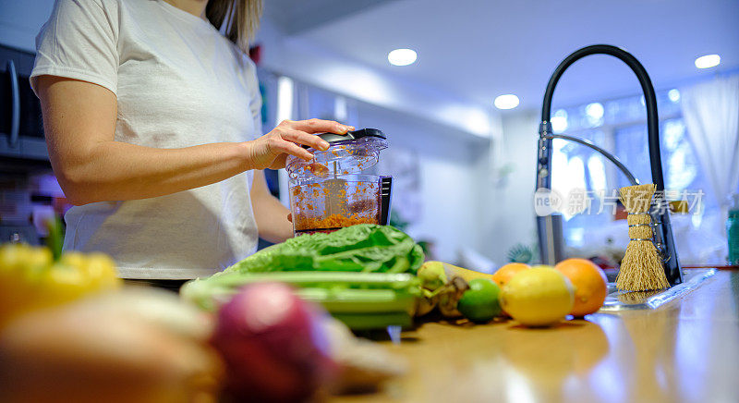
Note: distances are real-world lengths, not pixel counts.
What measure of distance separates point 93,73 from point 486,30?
400 cm

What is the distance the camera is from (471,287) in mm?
673

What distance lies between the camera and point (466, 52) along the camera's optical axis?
15.9 ft

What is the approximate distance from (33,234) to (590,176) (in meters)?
6.10

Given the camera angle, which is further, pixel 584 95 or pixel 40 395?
pixel 584 95

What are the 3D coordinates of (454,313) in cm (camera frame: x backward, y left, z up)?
(-68, -12, -16)

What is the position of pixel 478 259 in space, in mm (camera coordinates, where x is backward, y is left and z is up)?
(-5766, -1282, -682)

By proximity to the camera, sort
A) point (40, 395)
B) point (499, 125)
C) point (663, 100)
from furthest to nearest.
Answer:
1. point (499, 125)
2. point (663, 100)
3. point (40, 395)

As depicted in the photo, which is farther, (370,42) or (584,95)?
(584,95)

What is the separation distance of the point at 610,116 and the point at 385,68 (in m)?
3.20

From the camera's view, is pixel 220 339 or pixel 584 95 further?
pixel 584 95

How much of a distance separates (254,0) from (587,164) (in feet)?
19.8

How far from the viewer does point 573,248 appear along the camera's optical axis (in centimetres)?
429

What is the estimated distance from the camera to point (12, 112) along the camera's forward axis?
2258 millimetres

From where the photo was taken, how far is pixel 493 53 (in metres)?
4.85

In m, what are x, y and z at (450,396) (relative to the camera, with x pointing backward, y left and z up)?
(-0.35, -0.06, -0.14)

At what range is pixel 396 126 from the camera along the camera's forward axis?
609 cm

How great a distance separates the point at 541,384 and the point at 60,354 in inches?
13.0

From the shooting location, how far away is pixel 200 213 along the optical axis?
1.10 m

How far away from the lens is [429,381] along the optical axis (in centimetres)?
39

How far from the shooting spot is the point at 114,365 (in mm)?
254

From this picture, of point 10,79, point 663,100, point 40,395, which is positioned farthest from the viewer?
point 663,100

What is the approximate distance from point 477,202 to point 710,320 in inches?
278
